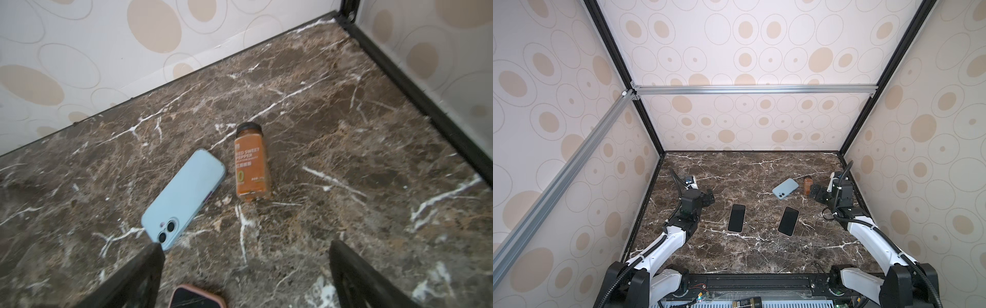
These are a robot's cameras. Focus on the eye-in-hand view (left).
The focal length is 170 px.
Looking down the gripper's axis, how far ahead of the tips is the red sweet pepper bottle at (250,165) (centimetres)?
approx. 13.7 cm
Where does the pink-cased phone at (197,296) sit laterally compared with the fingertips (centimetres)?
left 5.9 cm
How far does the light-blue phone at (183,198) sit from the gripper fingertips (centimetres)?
approx. 20.6 cm
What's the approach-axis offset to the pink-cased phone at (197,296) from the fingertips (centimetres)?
approx. 5.3 cm
